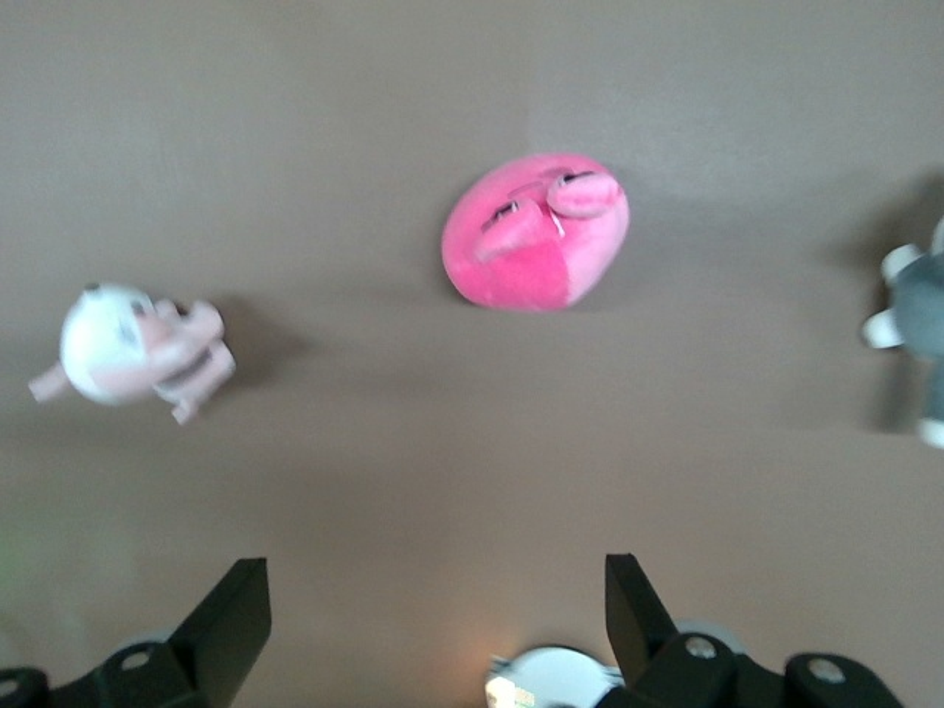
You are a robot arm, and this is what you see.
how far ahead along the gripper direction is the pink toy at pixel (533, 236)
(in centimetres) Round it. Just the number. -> 35
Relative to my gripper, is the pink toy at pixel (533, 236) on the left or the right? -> right
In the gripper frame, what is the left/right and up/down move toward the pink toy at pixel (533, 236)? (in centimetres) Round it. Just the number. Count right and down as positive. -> [6, -12]
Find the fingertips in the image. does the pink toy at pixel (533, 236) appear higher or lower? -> higher
